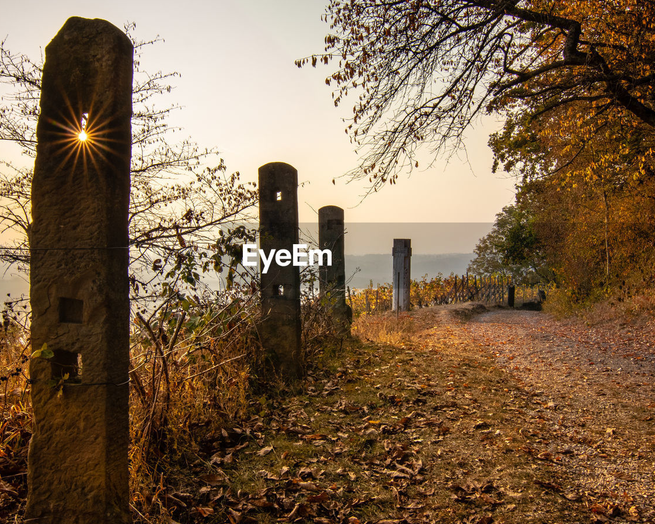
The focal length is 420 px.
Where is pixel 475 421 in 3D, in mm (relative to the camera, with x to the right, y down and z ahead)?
(1692, 1820, 4774)

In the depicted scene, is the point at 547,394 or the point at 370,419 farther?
the point at 547,394

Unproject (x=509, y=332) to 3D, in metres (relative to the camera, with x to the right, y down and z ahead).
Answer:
(4.96, 1.90, 11.31)

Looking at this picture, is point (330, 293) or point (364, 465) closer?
point (364, 465)

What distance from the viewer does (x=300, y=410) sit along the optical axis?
4951mm

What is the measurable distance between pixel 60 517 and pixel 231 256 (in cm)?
296

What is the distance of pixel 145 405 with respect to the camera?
3.57 meters

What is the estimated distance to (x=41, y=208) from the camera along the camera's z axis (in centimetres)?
245

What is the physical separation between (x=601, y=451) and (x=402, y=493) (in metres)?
2.19

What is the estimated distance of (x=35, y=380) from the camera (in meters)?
2.46

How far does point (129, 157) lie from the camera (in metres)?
2.62

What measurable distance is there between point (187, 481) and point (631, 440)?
4297mm

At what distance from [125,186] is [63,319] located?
86cm

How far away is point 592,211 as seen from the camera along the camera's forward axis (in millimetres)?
13550

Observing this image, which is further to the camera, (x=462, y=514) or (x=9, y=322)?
(x=9, y=322)

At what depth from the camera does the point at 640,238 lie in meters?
12.3

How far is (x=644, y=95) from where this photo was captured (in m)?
7.45

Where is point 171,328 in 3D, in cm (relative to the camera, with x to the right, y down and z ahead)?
(-162, 70, 440)

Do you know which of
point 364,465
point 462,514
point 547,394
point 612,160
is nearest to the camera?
point 462,514

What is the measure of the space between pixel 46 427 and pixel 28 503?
449 mm

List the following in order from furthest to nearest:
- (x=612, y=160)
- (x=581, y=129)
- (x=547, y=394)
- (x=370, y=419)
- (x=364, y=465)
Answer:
(x=612, y=160) → (x=581, y=129) → (x=547, y=394) → (x=370, y=419) → (x=364, y=465)

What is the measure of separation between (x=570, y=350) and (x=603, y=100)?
229 inches

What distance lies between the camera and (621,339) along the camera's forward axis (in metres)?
9.16
